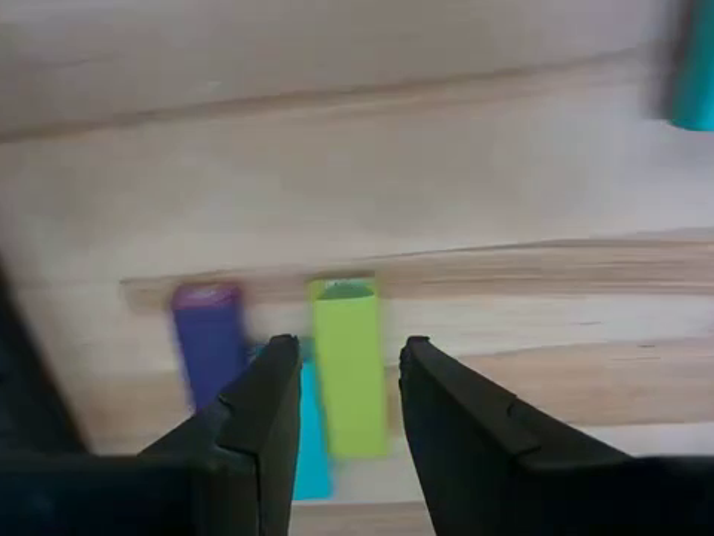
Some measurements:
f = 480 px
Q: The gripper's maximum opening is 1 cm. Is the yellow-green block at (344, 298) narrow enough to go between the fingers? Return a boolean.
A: False
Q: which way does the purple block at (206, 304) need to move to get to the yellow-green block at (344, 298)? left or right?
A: Right
